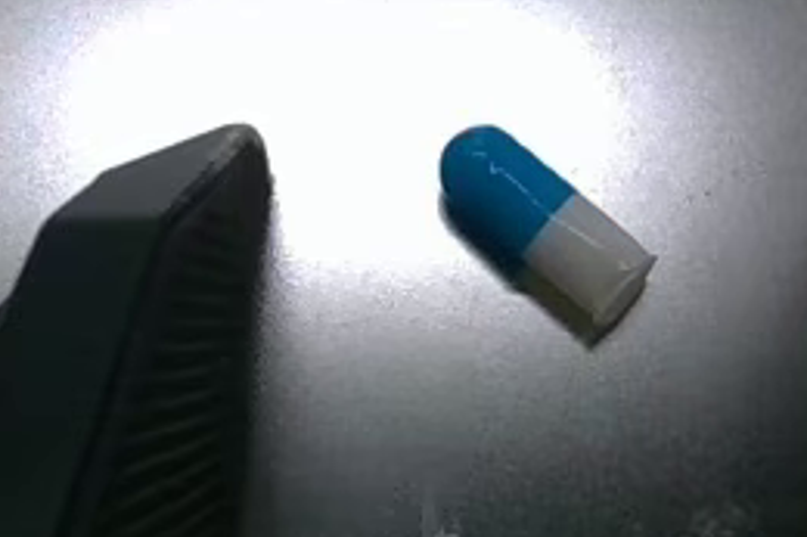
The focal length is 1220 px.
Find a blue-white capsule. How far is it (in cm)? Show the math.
Position in the image: (544, 221)
Opposite edges: (444, 149), (628, 302)
Size in pixels = sqrt((628 - 444)^2 + (302 - 149)^2) = 239 px
Real size ≈ 2.0 cm
Depth = focal length * real size / size in pixels = 1220 * 2.0 / 239 = 10.2 cm
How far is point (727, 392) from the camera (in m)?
0.099
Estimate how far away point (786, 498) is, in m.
0.096
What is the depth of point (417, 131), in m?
0.109
